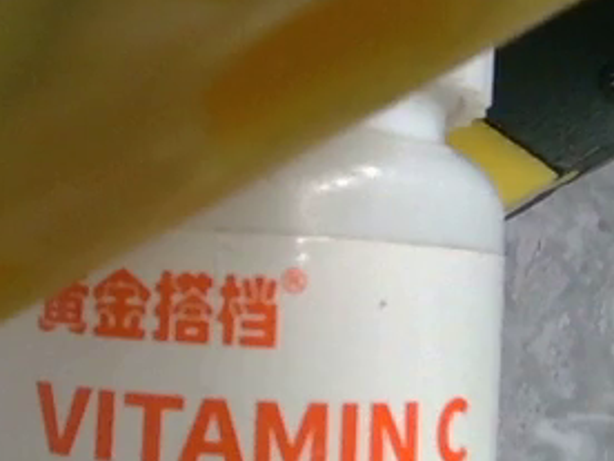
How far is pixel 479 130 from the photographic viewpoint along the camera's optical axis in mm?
104

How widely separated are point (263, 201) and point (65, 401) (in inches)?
0.65

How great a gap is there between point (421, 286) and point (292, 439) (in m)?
0.013

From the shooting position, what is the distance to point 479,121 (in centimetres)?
10.5

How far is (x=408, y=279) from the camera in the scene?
5.5 cm

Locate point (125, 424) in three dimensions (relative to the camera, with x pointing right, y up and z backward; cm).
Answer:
(-1.0, -1.1, -4.9)

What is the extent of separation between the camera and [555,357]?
0.369 metres

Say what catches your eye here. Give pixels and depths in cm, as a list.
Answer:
- vitamin bottle [230, 446]: 5.0 cm

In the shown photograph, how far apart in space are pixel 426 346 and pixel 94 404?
0.021 meters

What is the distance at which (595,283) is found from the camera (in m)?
0.407

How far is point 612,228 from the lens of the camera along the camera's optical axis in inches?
17.28

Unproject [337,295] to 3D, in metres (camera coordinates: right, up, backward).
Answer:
(0.002, -0.004, -0.052)

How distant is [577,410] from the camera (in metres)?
0.349

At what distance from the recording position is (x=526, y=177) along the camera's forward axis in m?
0.104
